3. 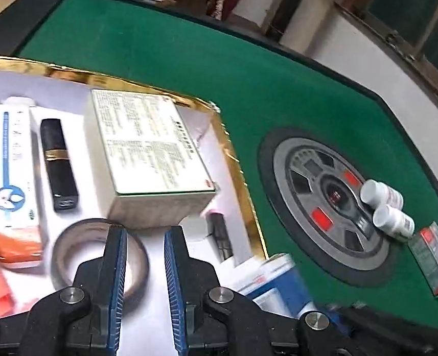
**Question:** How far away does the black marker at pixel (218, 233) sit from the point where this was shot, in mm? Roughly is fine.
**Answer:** 221 millimeters

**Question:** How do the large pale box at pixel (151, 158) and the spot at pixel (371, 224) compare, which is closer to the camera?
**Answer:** The large pale box at pixel (151, 158)

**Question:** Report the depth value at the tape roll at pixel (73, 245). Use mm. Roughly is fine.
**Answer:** 163 millimeters

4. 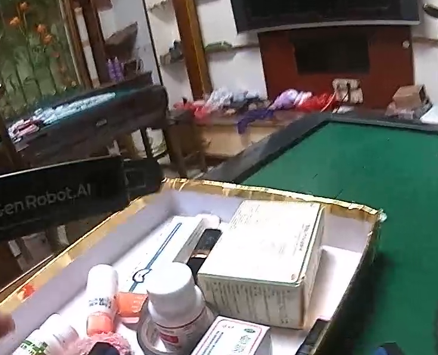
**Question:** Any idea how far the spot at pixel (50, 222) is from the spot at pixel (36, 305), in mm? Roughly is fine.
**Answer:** 208 millimeters

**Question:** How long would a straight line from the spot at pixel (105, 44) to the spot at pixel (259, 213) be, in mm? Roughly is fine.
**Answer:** 3300 millimeters

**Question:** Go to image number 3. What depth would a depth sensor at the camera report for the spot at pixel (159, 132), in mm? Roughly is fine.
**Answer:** 211 millimeters

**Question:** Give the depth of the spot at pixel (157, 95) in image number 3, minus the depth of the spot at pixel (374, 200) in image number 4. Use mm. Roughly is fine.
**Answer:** -122 millimeters

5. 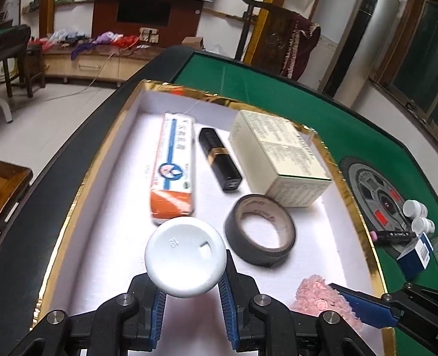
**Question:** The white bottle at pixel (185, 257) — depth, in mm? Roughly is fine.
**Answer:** 68 millimeters

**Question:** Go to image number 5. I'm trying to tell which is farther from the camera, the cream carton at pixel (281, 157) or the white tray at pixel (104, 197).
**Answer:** The cream carton

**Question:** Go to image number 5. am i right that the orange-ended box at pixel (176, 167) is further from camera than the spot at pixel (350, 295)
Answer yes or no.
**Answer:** Yes

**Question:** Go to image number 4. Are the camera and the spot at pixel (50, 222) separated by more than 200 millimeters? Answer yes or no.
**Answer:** No

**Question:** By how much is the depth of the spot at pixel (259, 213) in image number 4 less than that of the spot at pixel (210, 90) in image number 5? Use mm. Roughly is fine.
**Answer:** 85 millimeters

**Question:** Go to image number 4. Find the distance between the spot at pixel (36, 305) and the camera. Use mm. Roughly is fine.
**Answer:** 259 millimeters

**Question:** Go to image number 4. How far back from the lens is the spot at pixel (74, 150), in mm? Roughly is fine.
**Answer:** 1484 millimeters

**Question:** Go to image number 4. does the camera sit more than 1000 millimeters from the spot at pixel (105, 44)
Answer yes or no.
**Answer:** Yes

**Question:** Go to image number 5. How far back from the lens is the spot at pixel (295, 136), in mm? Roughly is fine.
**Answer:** 233 millimeters

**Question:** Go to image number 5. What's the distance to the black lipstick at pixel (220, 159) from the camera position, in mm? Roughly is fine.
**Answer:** 207 millimeters

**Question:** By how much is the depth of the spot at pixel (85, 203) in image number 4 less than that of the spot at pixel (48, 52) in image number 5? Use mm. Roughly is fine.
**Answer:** 1325 millimeters

